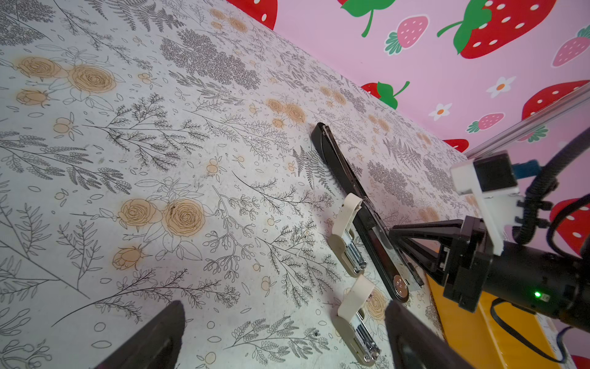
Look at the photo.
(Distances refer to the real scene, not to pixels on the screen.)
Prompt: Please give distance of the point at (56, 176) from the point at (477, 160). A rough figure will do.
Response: Around 39 cm, point to point.

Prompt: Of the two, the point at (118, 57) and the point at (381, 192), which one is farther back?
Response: The farther one is the point at (381, 192).

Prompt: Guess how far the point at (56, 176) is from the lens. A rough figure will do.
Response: It's 18 cm away.

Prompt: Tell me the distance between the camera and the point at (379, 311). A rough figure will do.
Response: The camera is 28 cm from the point at (379, 311).

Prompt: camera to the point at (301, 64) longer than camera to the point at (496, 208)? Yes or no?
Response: Yes.

